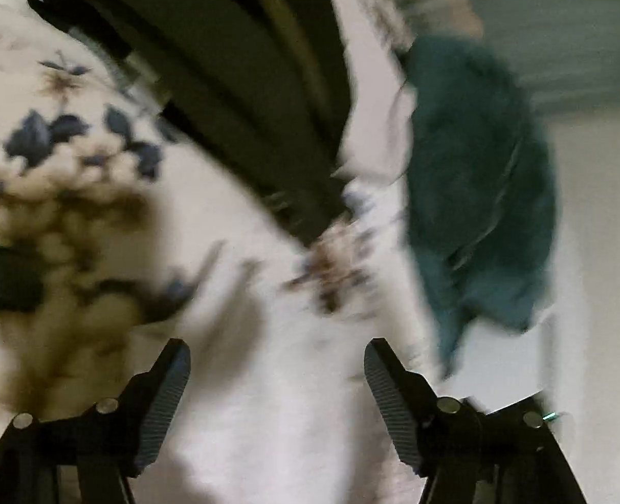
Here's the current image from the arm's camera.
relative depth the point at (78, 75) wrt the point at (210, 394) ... -69mm
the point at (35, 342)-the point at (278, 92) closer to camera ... the point at (35, 342)
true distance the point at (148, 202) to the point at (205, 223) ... 51mm
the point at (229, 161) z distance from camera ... 241mm
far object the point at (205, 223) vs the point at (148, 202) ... the point at (205, 223)
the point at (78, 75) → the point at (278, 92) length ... 134mm
